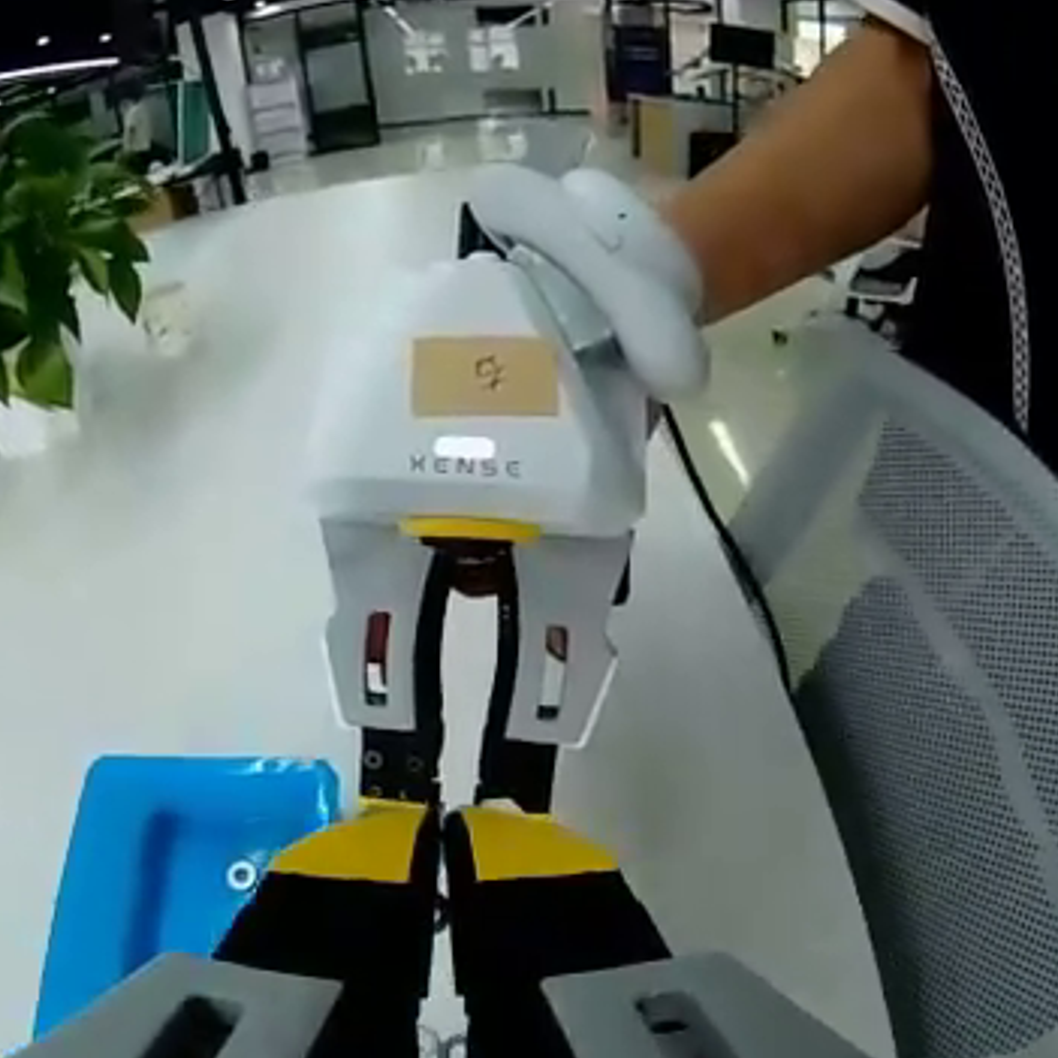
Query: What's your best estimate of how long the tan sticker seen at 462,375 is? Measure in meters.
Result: I make the tan sticker seen at 462,375 about 0.025m.
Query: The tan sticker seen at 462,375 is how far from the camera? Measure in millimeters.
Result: Looks like 109mm.
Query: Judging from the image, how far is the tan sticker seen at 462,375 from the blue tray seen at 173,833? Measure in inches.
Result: approx 10.9in
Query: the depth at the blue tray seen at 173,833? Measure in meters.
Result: 0.270m or so.
